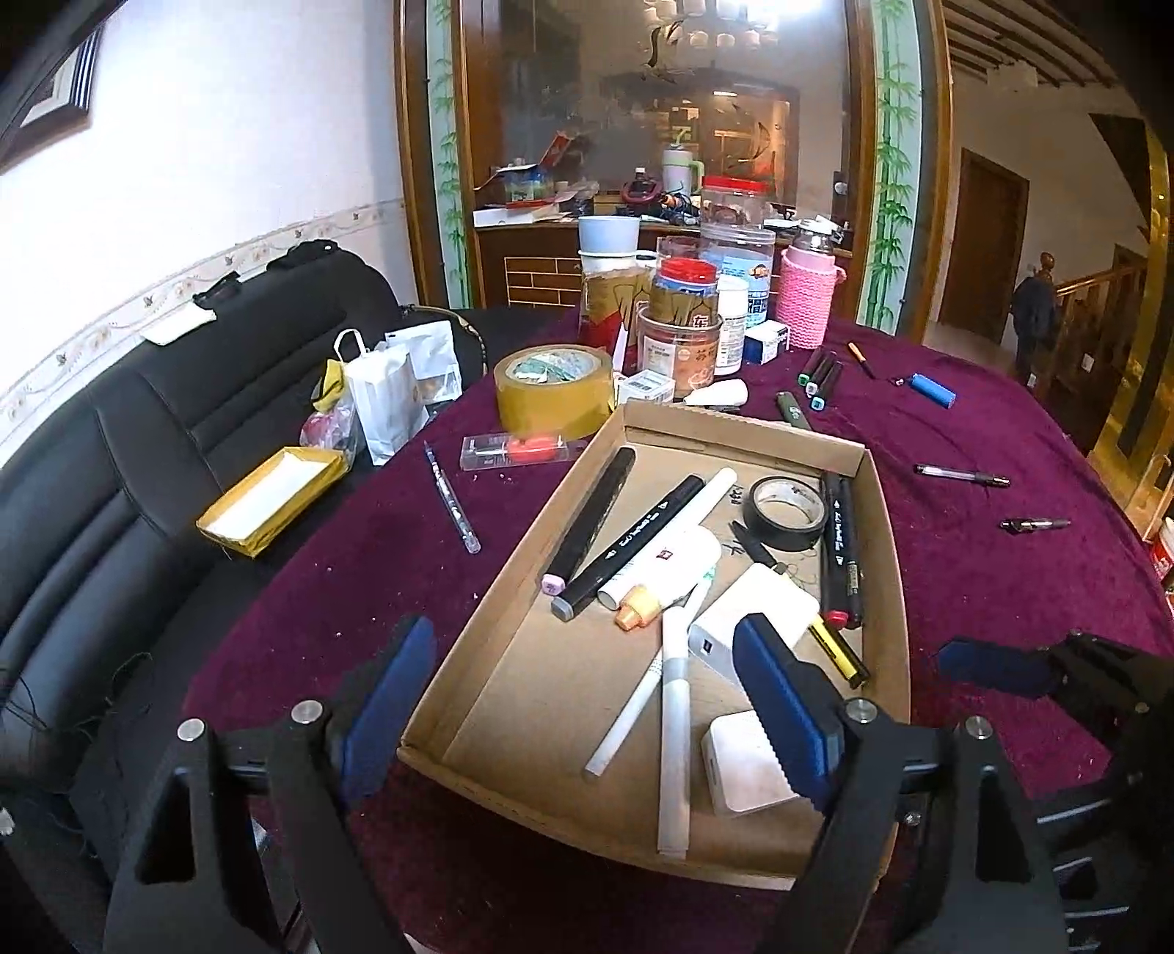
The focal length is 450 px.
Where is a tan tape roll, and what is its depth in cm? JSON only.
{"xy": [552, 389], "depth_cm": 36.4}
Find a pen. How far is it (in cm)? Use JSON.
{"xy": [454, 508], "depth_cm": 31.4}
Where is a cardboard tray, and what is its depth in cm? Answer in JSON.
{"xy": [507, 726], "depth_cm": 19.8}
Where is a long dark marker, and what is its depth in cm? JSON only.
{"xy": [585, 528], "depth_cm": 28.6}
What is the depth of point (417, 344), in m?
1.035
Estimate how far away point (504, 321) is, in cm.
132.9
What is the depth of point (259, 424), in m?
0.874
